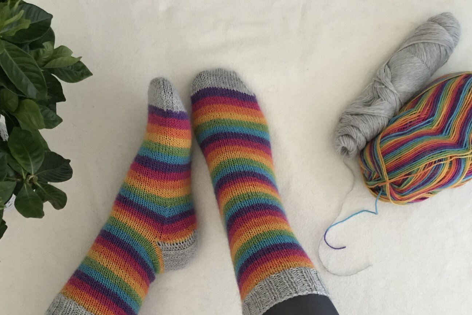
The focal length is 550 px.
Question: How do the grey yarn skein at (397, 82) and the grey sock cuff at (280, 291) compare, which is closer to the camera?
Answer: Looks like the grey sock cuff.

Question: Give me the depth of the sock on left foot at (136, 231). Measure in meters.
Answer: About 0.672 m from the camera.

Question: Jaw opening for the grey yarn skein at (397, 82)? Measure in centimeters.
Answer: That'd be about 5.2 cm.

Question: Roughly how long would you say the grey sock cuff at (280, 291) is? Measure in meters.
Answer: 0.084 m end to end.

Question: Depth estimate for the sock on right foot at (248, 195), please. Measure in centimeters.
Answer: Approximately 65.0 cm.

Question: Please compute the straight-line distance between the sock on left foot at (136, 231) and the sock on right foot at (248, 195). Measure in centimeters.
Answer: About 14.4 cm.

